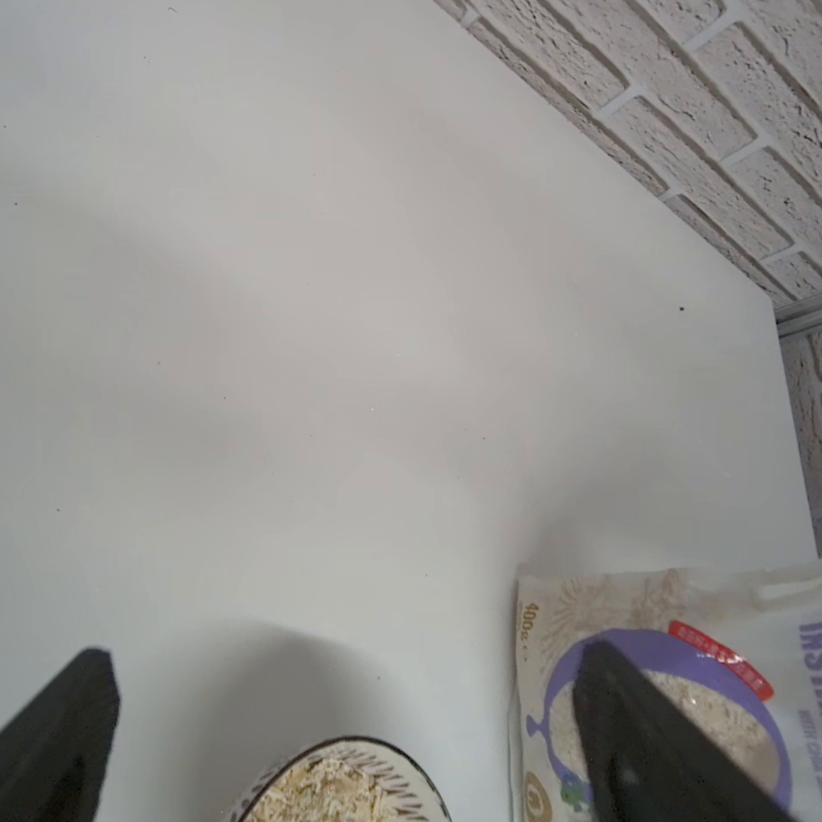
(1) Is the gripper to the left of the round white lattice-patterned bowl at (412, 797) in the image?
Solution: Yes.
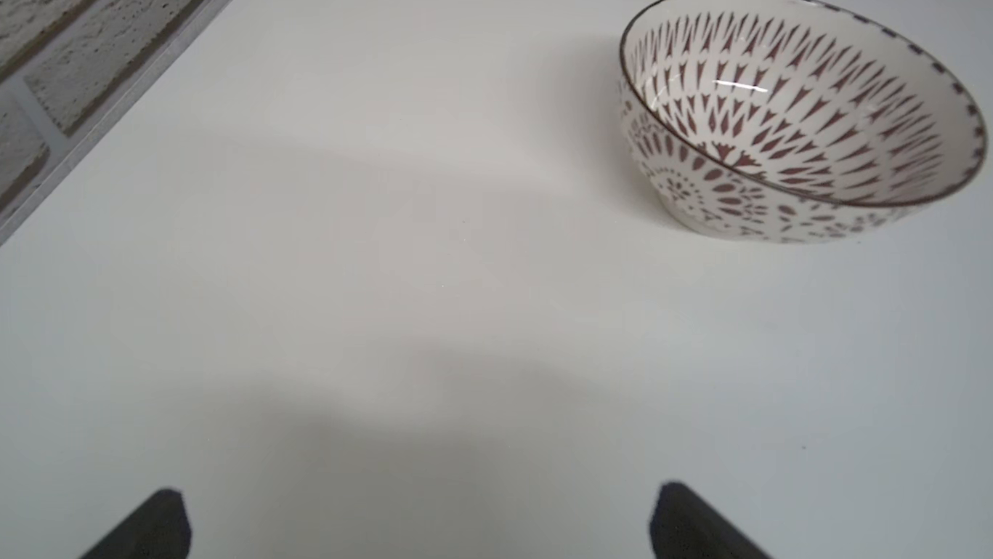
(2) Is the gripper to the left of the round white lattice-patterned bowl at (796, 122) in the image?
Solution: Yes.
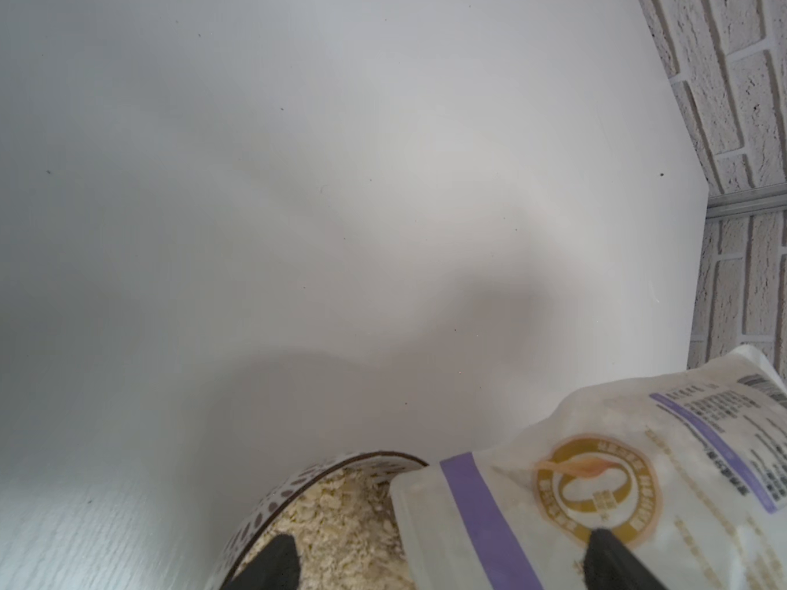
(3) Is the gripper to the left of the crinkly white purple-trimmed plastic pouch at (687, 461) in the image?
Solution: Yes.
